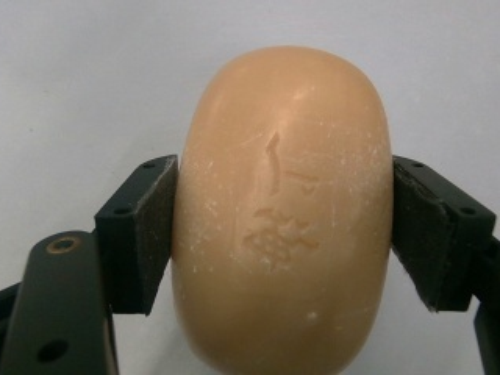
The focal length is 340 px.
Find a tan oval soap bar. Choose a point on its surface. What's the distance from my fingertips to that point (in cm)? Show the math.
Where the fingertips would meet: at (272, 173), depth: about 10.8 cm
Tan oval soap bar: at (282, 236), depth: about 7.9 cm
Ahead = object depth - fingertip depth = 7.9 - 10.8 = -2.9 cm
Right of the fingertips: about 0.1 cm
Down from the fingertips: about 1.6 cm
Straight-line distance = sqrt(ahead^2 + right^2 + down^2) = sqrt((-2.9)^2 + 0.1^2 + 1.6^2) = 3.3 cm
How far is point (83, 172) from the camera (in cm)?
14.9
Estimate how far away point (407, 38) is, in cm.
16.2
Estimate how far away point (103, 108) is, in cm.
15.4
